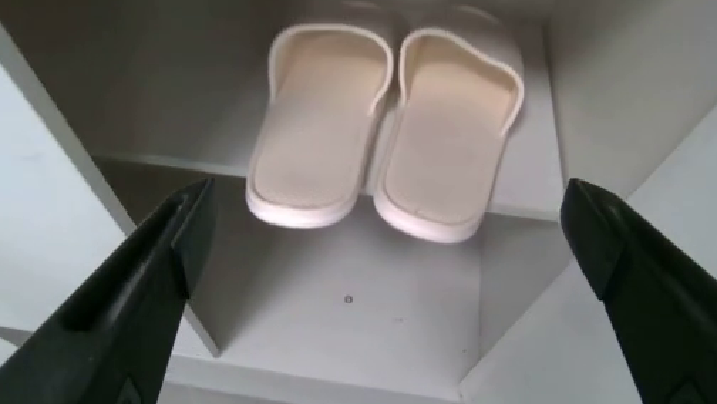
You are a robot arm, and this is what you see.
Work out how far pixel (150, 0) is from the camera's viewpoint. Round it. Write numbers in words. sixteen inches
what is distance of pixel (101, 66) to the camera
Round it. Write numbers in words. fifteen inches
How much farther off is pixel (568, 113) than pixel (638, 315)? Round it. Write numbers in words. ten inches
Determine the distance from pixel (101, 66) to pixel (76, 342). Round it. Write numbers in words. fifteen inches
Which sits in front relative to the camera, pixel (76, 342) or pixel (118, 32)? pixel (76, 342)
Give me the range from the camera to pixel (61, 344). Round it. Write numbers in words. three inches
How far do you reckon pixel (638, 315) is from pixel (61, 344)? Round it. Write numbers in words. four inches
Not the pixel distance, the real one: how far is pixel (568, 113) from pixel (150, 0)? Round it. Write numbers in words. fourteen inches
